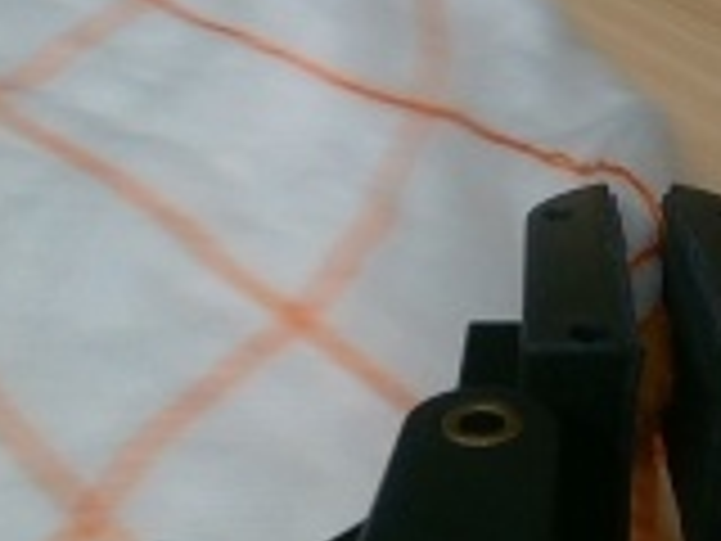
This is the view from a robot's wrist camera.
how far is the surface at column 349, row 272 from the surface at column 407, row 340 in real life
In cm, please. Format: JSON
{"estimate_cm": 1.9}

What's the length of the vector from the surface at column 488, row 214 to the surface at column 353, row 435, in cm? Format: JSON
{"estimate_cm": 4.6}

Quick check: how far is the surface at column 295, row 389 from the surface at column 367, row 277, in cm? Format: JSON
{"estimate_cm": 2.3}

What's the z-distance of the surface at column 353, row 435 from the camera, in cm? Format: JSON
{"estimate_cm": 16.1}

